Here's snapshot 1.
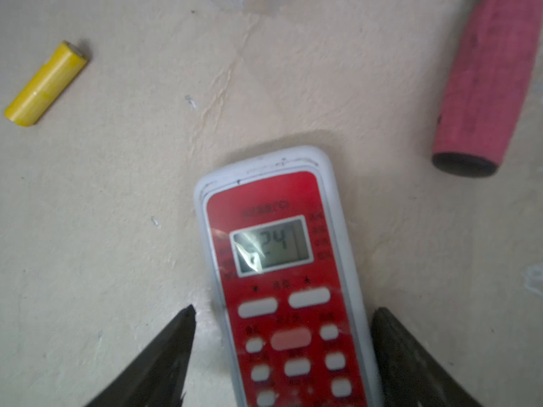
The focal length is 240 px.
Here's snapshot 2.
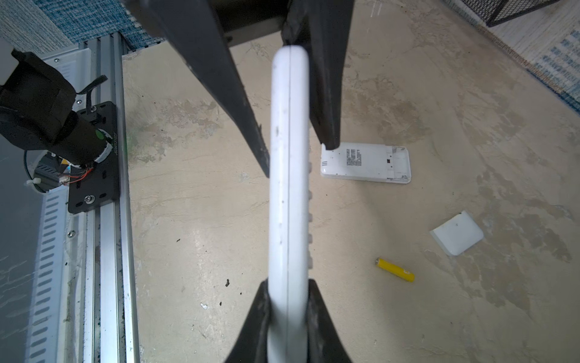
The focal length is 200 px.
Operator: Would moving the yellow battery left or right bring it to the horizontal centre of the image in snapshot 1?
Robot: Right.
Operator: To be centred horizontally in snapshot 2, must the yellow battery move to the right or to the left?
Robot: Left.
